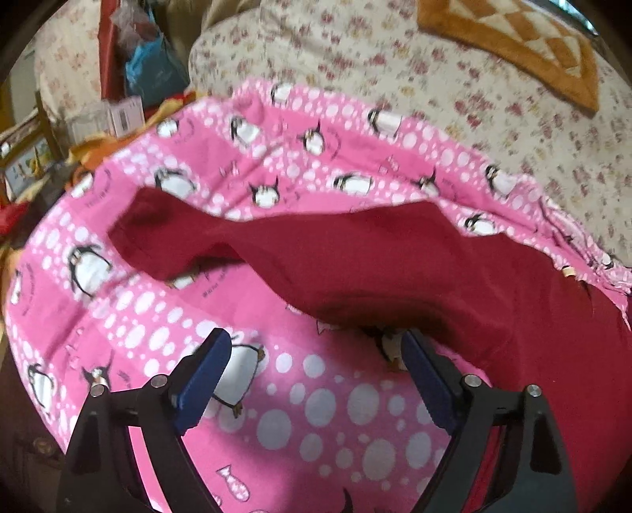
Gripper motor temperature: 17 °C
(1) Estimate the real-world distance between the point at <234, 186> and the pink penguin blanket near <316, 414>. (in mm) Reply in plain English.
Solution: 270 mm
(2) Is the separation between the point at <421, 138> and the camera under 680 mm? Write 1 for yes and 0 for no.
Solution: 1
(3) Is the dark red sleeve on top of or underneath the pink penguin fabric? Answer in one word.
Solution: On
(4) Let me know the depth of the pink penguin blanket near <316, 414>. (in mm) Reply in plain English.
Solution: Depth: 117 mm.
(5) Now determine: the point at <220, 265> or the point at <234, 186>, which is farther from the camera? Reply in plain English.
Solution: the point at <234, 186>
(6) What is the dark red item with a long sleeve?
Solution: It is a long-sleeved garment, like a sweater or shirt.
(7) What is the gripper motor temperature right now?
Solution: 17 °C
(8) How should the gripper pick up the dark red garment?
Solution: Pinch a fold gently and lift slowly.
